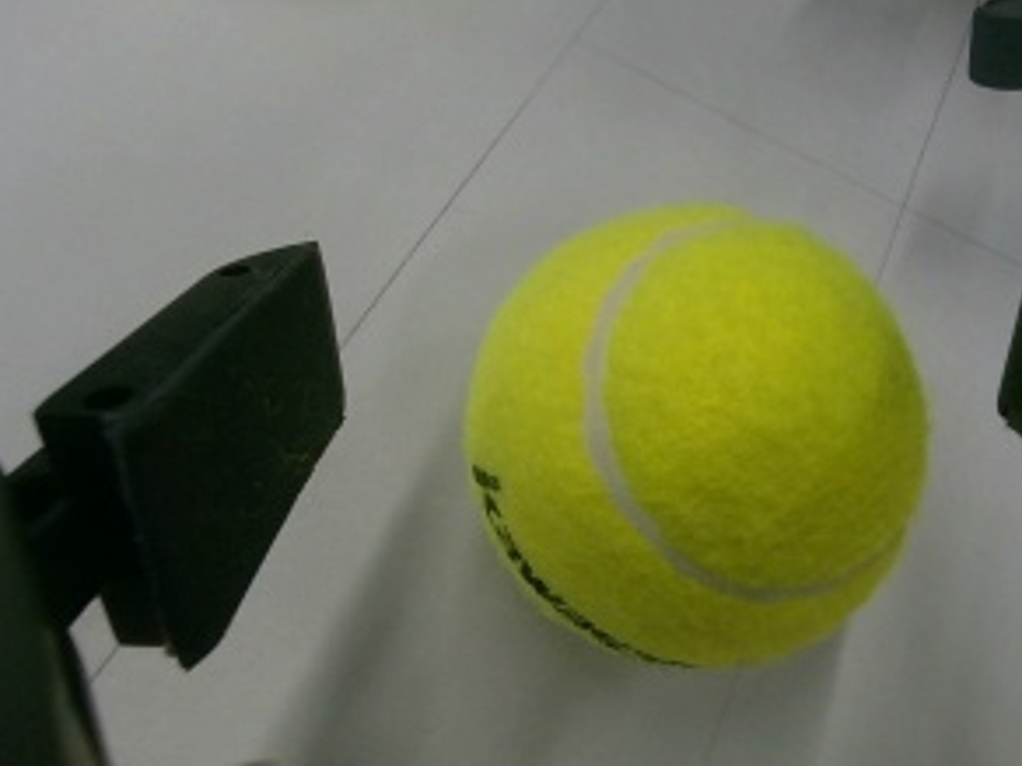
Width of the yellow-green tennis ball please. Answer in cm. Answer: 5.9
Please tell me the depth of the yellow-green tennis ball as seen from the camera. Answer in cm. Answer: 8.3
